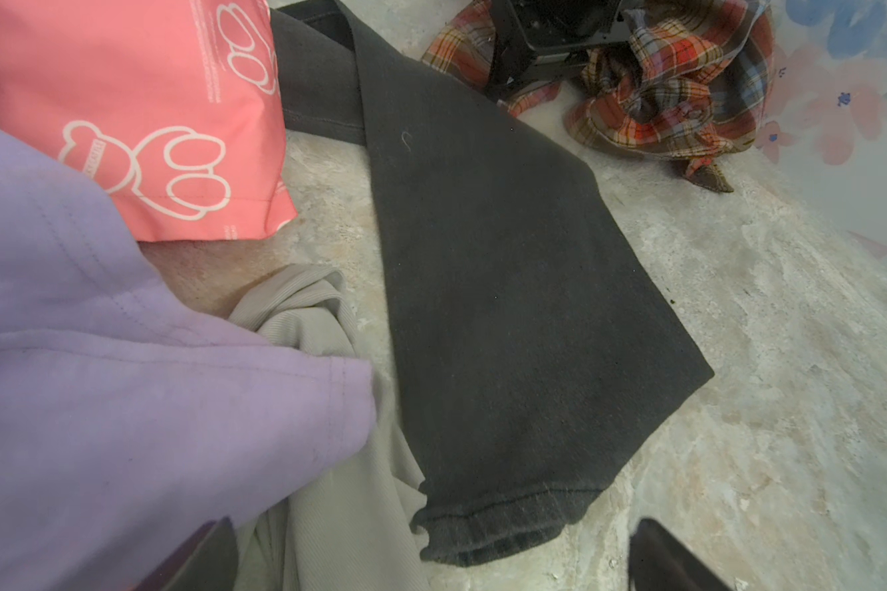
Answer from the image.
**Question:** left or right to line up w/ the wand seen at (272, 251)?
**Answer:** not in the image

